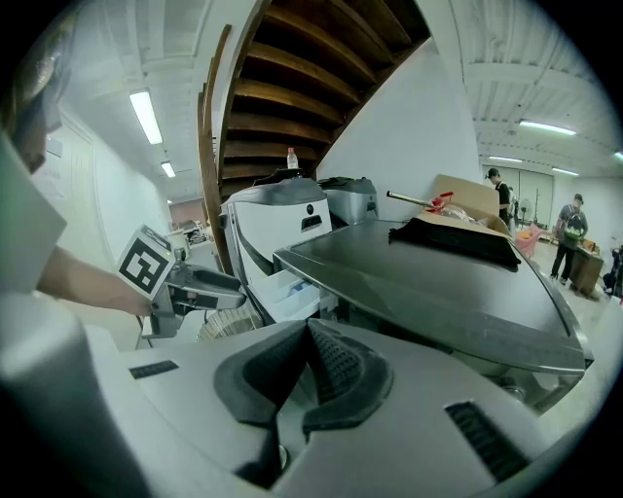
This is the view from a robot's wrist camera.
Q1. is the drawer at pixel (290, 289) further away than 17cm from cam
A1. yes

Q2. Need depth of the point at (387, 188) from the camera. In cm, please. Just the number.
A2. 132

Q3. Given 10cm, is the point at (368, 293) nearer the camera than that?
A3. no

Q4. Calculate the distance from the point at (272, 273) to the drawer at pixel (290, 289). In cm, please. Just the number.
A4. 41

